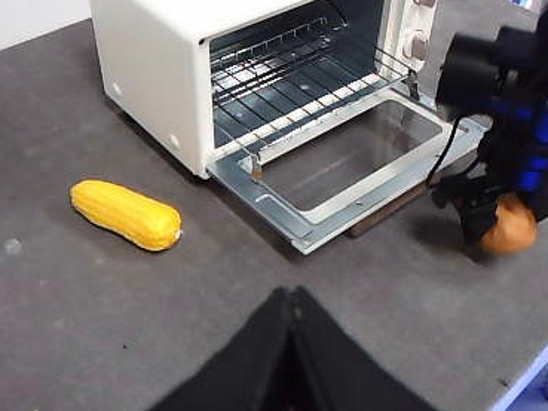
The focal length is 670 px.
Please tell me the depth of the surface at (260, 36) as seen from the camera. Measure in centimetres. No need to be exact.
About 88 cm.

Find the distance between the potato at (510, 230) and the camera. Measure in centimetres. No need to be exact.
About 62 cm.

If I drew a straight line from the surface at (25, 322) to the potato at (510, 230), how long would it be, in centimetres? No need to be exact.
About 45 cm.

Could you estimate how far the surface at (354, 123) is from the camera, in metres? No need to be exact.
About 0.81 m.

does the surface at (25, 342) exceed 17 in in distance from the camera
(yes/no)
Yes.

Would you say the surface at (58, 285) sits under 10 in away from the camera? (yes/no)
No.

